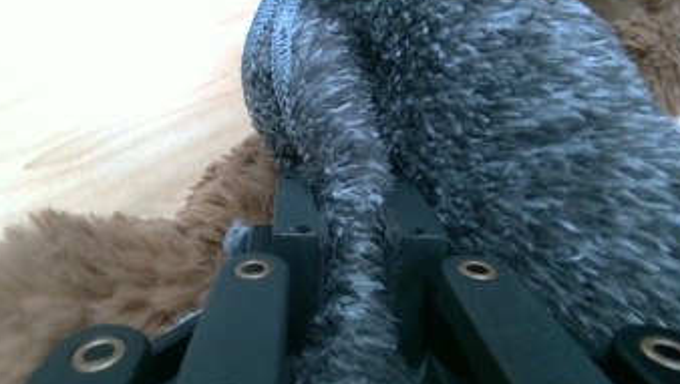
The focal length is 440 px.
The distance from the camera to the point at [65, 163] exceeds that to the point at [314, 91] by 10.4 cm.
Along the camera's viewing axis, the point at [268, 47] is 11.8 cm out.
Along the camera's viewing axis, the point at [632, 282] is 8.2 cm out.
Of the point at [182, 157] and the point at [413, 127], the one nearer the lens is the point at [413, 127].
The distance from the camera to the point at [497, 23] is 10.3 cm.
